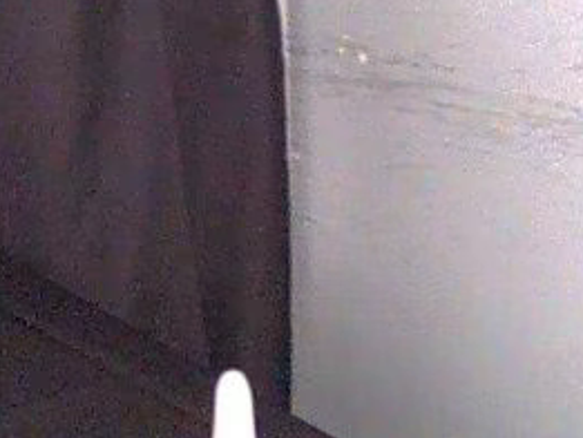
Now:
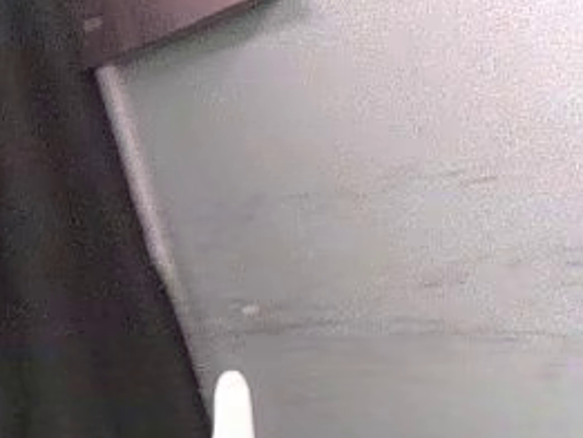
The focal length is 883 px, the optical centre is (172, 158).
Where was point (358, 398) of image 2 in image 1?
[456, 174]
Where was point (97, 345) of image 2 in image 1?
[187, 56]
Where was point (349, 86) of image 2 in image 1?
out of view
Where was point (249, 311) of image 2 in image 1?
[362, 59]
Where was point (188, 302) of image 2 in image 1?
[293, 37]
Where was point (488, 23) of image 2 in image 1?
out of view
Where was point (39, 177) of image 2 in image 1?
out of view
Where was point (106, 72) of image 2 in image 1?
out of view
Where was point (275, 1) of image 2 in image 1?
out of view
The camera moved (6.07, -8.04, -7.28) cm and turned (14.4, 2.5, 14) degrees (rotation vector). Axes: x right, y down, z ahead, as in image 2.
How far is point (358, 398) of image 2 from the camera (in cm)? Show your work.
In image 1: (456, 174)
Lens distortion: small
Without the rotation = (456, 174) rotated by (-14.4, -2.5, -14) degrees = (444, 331)
Disparity in x = 444 − 358 = 86 px
Pixels from centre = 444 − 172 = 272 px
Depth = (focal length × move right − pixels from centre × move ahead) ÷ disparity = (883 × 6.07 − 272 × (-7.28)) ÷ 86 = (5359.81 − (-1980.16)) ÷ 86 = 7339.97 ÷ 86 = 85.3 cm
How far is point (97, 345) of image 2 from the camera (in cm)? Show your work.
In image 1: (187, 56)
Lens distortion: small
Without the rotation = (187, 56) rotated by (-14.4, -2.5, -14) degrees = (151, 281)
Disparity in y = 281 − 345 = -64 px
Pixels from centre = 281 − 158 = 123 px
Depth = (focal length × move down − pixels from centre × move ahead) ÷ disparity = (883 × (-8.04) − 123 × (-7.28)) ÷ (-64) = (-7099.32 − (-895.44)) ÷ (-64) = -6203.88 ÷ (-64) = 96.9 cm
